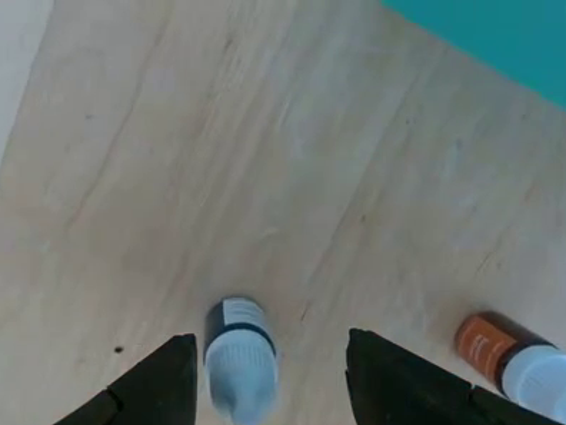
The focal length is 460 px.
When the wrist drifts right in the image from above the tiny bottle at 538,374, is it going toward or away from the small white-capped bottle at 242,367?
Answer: away from
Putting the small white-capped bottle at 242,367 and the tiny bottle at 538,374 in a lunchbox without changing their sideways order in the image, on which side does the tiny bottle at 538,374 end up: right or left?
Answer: right
